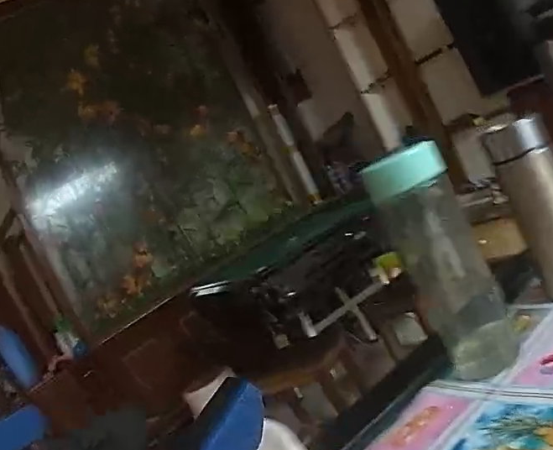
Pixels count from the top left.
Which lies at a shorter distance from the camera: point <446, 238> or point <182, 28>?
point <446, 238>
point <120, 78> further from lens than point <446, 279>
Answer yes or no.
yes
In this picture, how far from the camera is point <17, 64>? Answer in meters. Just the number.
2.88
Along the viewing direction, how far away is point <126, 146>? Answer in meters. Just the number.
3.20
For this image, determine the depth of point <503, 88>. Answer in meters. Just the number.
2.54
